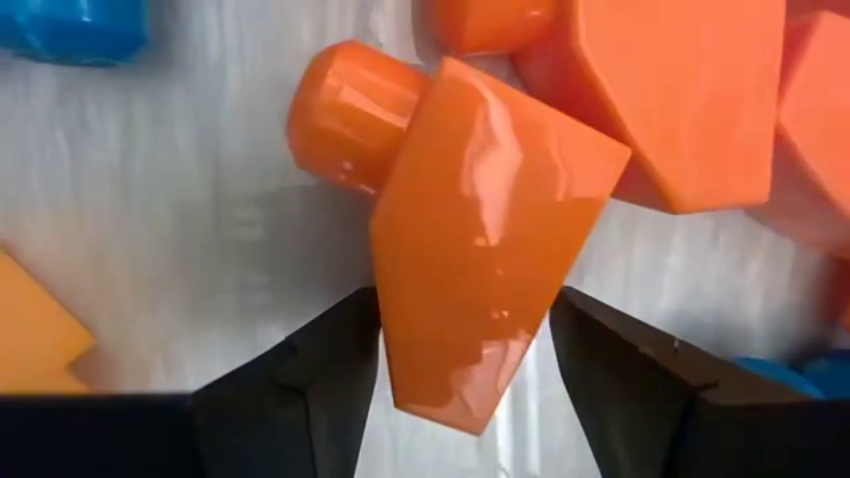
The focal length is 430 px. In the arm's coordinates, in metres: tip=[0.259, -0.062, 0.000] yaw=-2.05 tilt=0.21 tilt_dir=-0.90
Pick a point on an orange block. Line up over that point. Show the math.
Orange block: at (500, 183)
Where the gripper would land: (465, 310)
Offset right in the image ≈ 0.000 m
Offset up in the image ≈ 0.033 m
Image right, in the arm's axes = (cos(yaw), sin(yaw)) = (cos(-2.05), sin(-2.05)) = (-0.461, -0.887)
Image up, in the arm's axes = (-sin(yaw), cos(yaw)) = (0.887, -0.461)
Move = offset right × image right + offset up × image up = 0.000 × (-0.461, -0.887) + 0.033 × (0.887, -0.461) = (0.029, -0.015) m
Target = tip + move = (0.259, -0.062) + (0.029, -0.015) = (0.288, -0.077) m
Distance to move = √(0.029² + (-0.015)²) = 0.033 m
Already lined up (within 0.02 m)? 0.033 ≥ 0.02, so no
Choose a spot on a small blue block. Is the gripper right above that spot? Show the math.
Small blue block: at (69, 32)
Where the gripper would land: (465, 310)
Offset right in the image ≈ -0.070 m
Offset up in the image ≈ 0.056 m
Image right, in the arm's axes = (cos(yaw), sin(yaw)) = (cos(-2.05), sin(-2.05)) = (-0.461, -0.887)
Image up, in the arm's axes = (-sin(yaw), cos(yaw)) = (0.887, -0.461)
Move = offset right × image right + offset up × image up = -0.070 × (-0.461, -0.887) + 0.056 × (0.887, -0.461) = (0.082, 0.036) m
Target = tip + move = (0.259, -0.062) + (0.082, 0.036) = (0.341, -0.026) m
Distance to move = √(0.082² + 0.036²) = 0.090 m
Lined up (within 0.02 m)? 0.090 ≥ 0.02, so no
